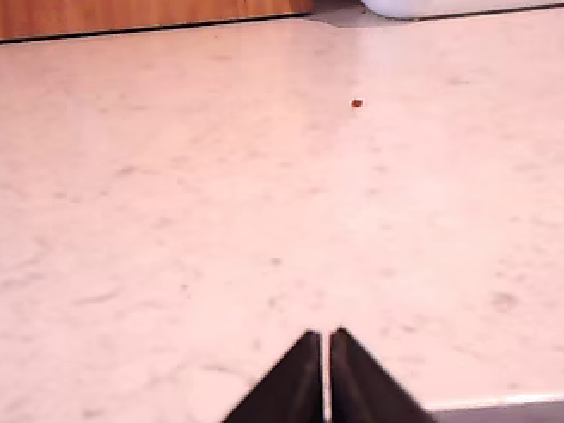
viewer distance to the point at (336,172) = 28.1 centimetres
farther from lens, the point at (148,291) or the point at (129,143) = The point at (129,143)
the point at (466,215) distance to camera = 23.2 centimetres
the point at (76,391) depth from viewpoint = 17.5 centimetres
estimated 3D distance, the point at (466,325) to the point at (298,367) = 7.5 centimetres
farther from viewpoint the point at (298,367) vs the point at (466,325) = The point at (466,325)
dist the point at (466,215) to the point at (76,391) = 12.2 centimetres
